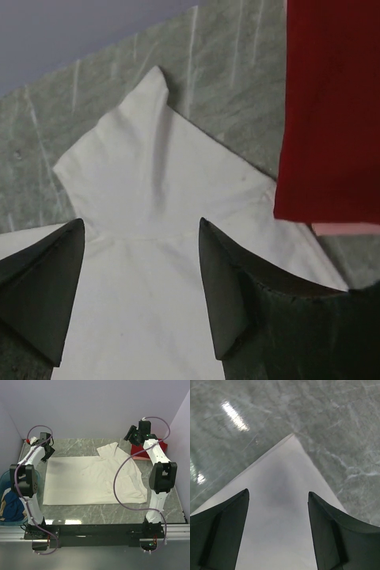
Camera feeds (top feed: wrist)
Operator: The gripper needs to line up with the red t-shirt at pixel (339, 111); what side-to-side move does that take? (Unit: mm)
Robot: right by 134 millimetres
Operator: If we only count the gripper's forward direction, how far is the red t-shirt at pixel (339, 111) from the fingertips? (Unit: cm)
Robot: 9.6 centimetres
